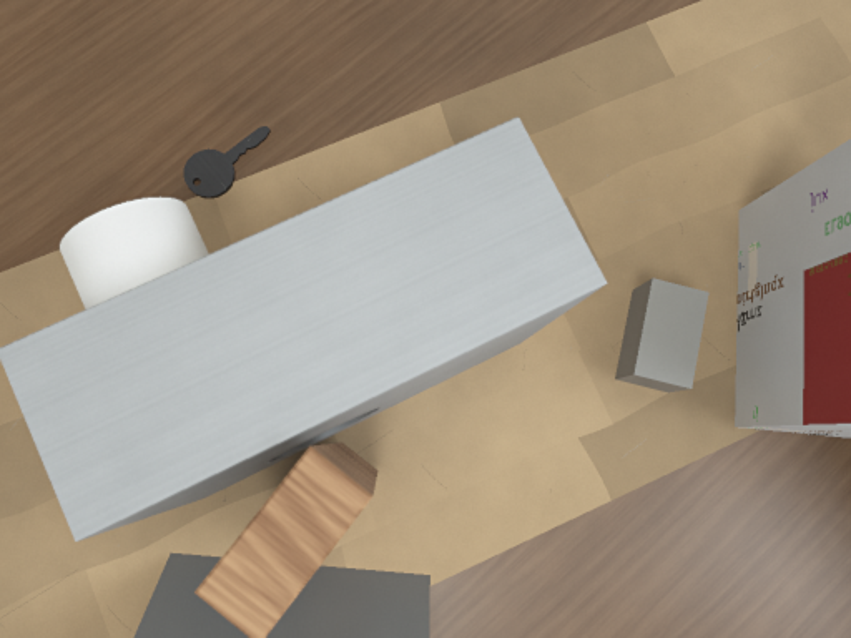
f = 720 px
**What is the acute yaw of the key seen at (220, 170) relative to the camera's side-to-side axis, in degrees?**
about 58°

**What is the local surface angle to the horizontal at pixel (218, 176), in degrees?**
about 0°

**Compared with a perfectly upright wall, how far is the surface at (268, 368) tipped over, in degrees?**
about 90°

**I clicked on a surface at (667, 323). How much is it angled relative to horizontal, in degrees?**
about 0°

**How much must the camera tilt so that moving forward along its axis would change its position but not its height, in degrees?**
about 80°

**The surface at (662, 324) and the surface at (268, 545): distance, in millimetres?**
about 214 mm

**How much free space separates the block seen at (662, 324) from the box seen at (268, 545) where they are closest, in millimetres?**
about 123 mm

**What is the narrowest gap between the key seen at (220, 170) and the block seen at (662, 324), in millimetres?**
about 198 mm

